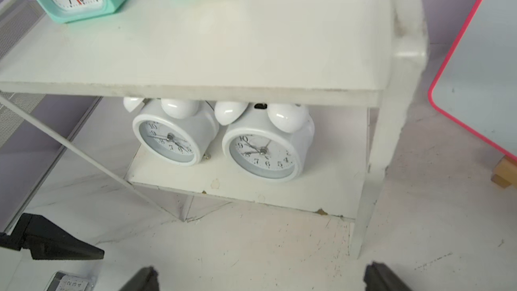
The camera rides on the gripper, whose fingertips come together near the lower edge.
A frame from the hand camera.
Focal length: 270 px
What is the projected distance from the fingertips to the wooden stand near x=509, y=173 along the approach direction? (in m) about 0.227 m
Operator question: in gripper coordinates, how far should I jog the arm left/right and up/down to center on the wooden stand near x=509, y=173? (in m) 0.323 m to the right and 0.118 m down
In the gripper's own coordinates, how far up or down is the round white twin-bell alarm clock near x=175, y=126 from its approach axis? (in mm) 29 mm down
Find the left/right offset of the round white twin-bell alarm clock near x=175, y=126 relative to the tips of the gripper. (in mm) 85 mm to the left
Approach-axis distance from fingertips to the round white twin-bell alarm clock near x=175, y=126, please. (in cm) about 17.2 cm
